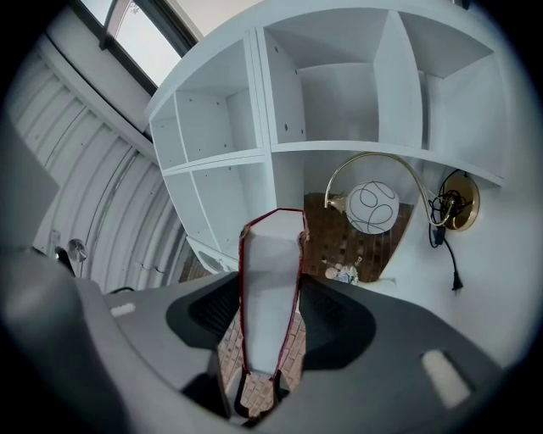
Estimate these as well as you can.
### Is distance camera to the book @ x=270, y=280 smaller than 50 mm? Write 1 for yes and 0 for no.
0

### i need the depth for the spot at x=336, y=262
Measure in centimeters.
78.9 cm

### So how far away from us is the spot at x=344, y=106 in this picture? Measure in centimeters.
37.4 cm

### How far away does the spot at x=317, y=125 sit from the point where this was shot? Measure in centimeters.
47.8 cm

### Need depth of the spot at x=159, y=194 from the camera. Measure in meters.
1.263 m

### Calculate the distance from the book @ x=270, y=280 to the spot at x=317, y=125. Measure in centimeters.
61.9 cm

